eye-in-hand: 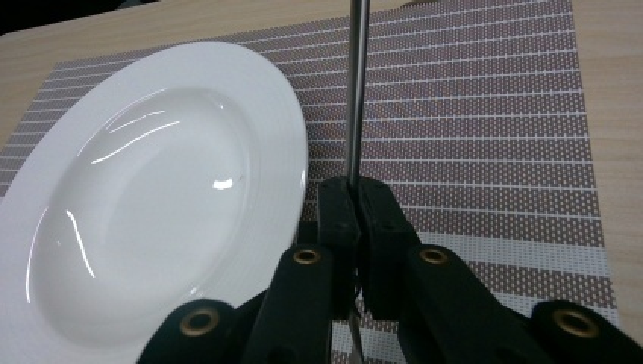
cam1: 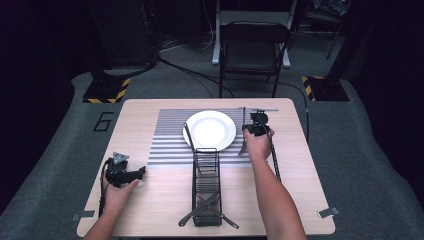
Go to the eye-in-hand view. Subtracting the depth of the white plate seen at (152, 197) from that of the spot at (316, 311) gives -16 cm.
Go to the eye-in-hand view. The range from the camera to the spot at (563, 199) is 14 cm.
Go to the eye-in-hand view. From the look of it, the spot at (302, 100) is 21 cm from the camera.
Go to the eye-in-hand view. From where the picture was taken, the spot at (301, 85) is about 22 cm away.
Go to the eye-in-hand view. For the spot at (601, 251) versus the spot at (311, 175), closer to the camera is the spot at (601, 251).
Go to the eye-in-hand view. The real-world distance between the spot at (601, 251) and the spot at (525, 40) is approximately 12 cm.
